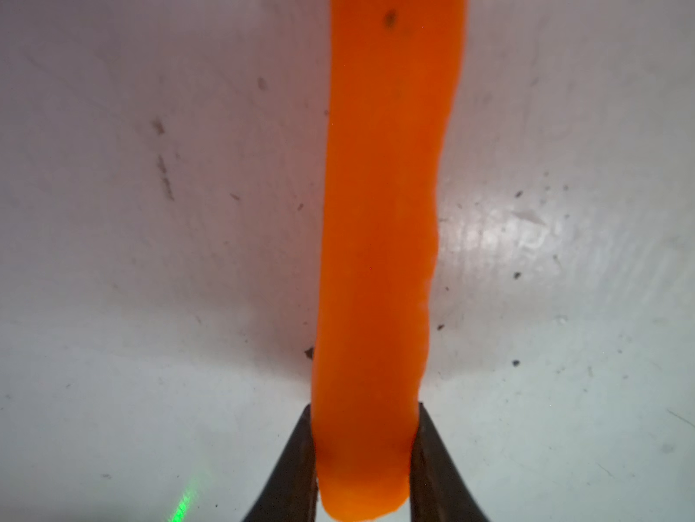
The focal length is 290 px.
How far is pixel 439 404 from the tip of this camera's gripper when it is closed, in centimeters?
3.4

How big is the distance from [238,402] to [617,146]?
0.450 feet

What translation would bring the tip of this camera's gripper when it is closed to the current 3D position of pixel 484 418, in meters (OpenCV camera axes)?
(0.049, 0.008, 0.015)

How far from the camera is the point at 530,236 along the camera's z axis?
0.072 m

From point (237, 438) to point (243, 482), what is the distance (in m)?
0.038

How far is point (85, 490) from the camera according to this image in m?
0.166

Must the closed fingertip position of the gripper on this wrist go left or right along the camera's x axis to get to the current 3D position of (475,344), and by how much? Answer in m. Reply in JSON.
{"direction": "right", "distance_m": 0.038}

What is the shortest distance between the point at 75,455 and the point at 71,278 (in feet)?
0.361

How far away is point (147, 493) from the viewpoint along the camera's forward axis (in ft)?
0.535

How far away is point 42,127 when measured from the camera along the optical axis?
68 millimetres

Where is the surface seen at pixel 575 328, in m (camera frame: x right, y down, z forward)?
(0.069, 0.019, 0.086)

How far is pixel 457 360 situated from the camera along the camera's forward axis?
0.097 m

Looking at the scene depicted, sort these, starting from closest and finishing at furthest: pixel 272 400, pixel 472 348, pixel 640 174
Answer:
pixel 640 174 → pixel 472 348 → pixel 272 400

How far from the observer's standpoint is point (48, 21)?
5.8cm

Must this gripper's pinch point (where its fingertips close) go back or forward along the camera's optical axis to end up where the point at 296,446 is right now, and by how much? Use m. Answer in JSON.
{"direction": "back", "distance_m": 0.020}

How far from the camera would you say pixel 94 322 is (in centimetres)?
9.9

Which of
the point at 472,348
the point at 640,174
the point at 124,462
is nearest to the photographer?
the point at 640,174

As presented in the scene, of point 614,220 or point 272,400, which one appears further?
point 272,400

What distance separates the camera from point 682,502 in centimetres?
13.3

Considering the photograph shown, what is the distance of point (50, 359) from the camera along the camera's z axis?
4.33 inches

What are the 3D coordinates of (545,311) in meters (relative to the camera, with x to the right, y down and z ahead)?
(0.058, 0.014, 0.084)

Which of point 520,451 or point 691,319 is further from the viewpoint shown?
point 520,451

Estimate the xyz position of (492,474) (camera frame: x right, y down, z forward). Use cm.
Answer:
(6.6, 9.1, 13.2)

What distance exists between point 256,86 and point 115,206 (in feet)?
0.159

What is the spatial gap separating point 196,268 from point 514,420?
4.85 inches

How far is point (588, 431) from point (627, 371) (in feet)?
0.109
